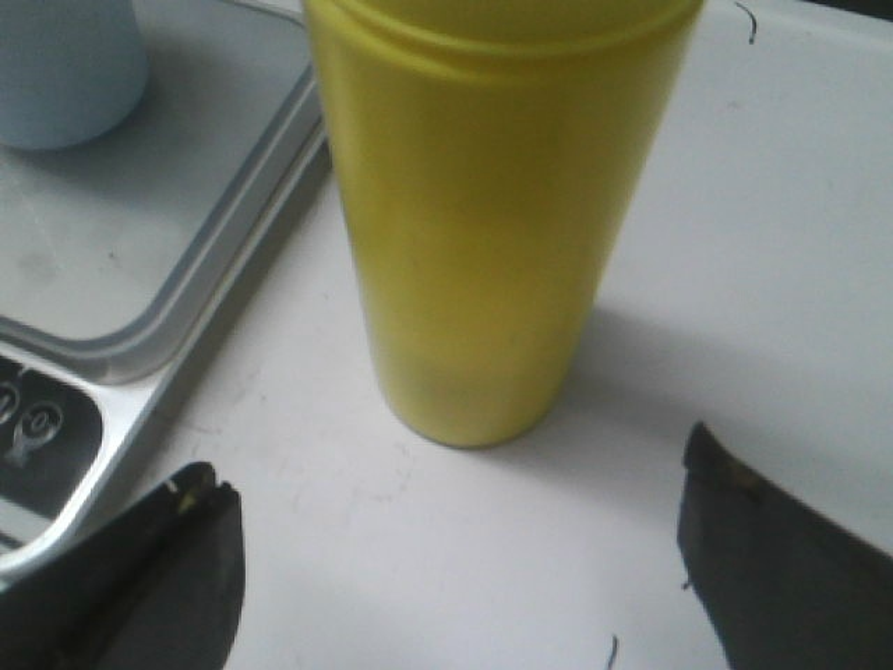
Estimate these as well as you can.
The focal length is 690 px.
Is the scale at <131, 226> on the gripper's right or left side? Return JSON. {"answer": "left"}
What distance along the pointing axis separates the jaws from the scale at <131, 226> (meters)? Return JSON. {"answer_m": 0.105}
